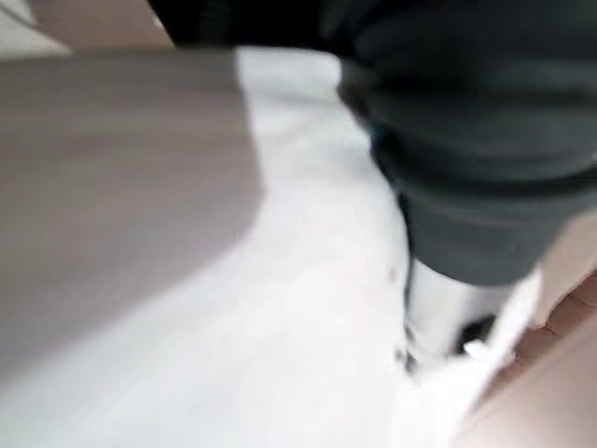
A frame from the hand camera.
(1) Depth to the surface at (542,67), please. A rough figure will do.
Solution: 95 mm
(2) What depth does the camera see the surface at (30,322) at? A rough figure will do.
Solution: 93 mm
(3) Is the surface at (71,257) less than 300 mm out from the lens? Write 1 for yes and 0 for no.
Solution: 1
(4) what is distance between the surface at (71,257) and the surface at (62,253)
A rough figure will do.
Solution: 3 mm
